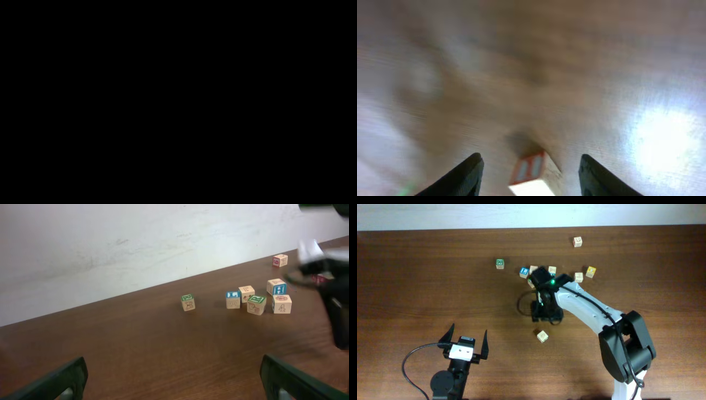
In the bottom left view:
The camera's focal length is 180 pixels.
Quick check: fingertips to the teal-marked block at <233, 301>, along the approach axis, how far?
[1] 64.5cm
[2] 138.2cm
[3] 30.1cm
[3] 30.1cm
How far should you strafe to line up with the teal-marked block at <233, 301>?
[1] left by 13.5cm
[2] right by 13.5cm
[2] right by 13.5cm
